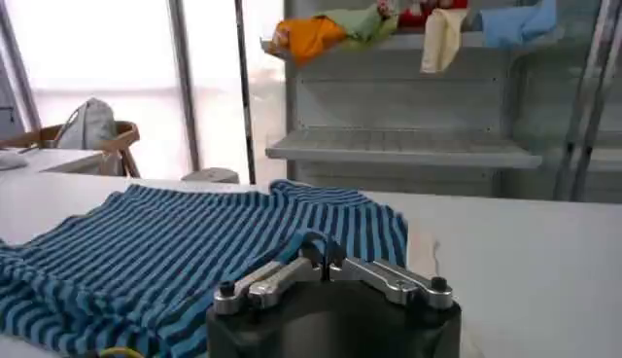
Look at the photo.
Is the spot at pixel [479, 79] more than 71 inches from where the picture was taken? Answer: no
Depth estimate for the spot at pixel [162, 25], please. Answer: 1.738 metres
